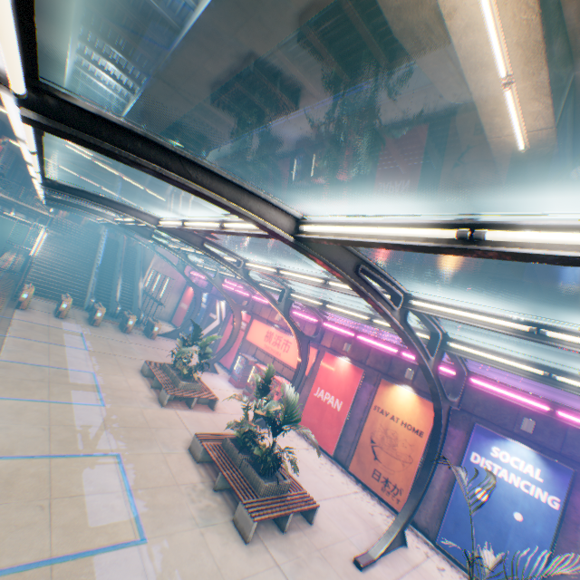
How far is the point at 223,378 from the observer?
1986 centimetres

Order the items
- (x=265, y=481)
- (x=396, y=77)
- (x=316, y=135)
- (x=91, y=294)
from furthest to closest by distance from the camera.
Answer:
(x=91, y=294), (x=316, y=135), (x=396, y=77), (x=265, y=481)

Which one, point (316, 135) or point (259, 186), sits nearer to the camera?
point (316, 135)

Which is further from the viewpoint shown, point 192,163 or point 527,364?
point 527,364

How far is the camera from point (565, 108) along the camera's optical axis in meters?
7.50

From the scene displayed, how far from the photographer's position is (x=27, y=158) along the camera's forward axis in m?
5.19

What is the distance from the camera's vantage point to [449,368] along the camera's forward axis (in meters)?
10.9

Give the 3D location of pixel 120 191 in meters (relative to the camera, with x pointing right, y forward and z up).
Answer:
(-23.73, 40.50, 13.73)

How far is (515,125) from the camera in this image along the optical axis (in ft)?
24.3

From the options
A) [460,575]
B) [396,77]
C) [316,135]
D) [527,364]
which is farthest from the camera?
[316,135]

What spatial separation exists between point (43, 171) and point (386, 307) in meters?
8.63

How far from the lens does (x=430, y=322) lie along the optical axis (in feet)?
25.2

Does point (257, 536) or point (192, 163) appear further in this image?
point (257, 536)

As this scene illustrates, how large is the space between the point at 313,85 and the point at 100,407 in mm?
15719

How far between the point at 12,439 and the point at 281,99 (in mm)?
16311

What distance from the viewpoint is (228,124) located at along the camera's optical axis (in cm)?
1895

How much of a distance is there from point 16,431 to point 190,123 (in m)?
19.2

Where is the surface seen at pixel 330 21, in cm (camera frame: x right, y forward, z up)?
(138, 995, 921)

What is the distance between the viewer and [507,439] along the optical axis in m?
9.70

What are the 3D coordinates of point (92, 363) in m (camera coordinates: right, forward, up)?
(-9.44, 13.88, -3.54)

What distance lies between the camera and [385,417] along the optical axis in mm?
12672

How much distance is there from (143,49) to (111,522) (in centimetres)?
1930

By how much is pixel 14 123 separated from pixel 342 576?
1101cm
